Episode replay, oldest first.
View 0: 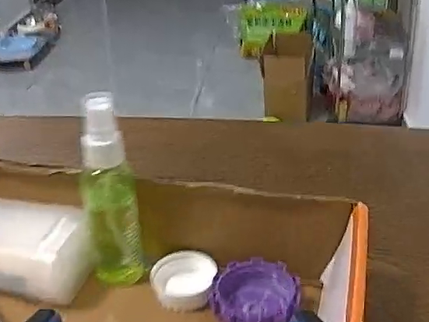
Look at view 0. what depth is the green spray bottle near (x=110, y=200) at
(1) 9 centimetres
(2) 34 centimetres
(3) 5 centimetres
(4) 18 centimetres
(2) 34 centimetres
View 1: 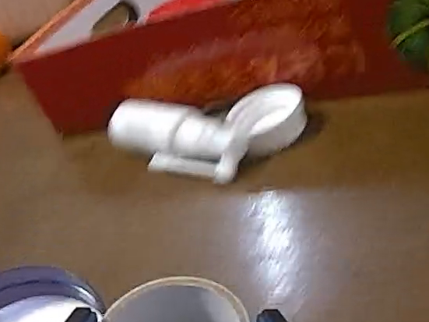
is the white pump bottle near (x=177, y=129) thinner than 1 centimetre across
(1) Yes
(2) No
(2) No
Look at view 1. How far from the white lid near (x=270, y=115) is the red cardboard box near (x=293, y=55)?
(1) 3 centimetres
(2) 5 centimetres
(1) 3 centimetres
